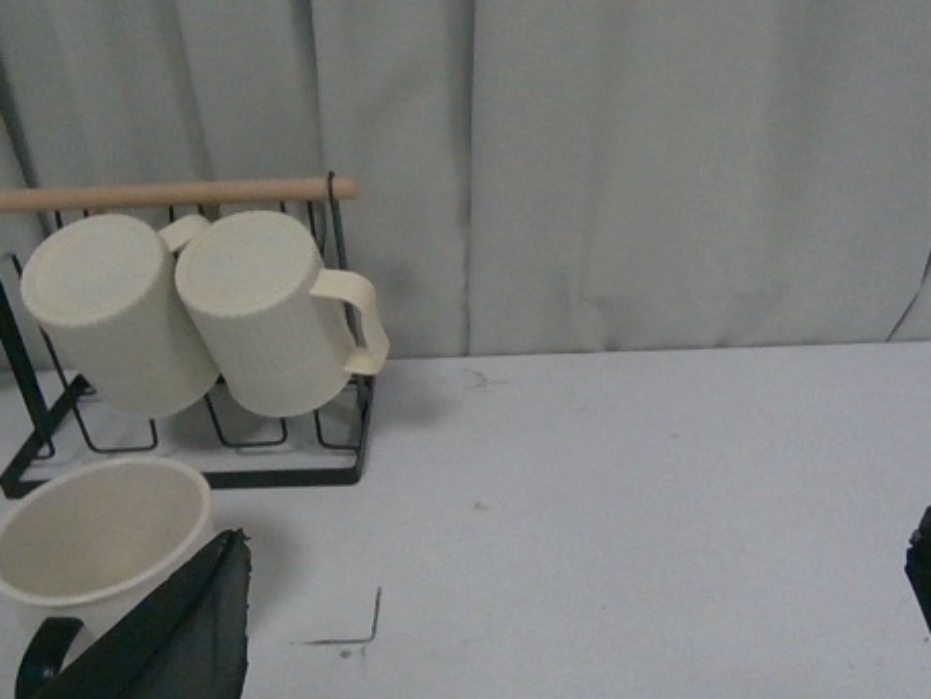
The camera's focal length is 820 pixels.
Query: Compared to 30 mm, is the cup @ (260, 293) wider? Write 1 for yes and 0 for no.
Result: 1
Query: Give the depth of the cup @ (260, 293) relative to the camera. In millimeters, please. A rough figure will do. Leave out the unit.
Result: 412
